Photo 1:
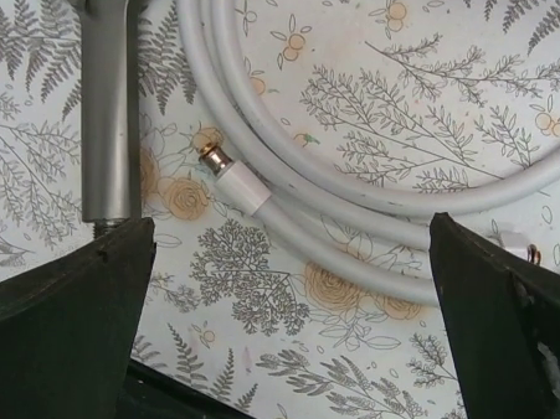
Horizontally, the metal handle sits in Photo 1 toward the left.
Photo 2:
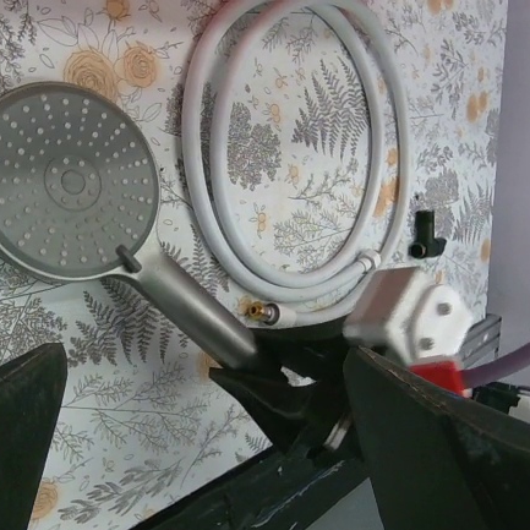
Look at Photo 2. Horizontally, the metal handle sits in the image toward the left.
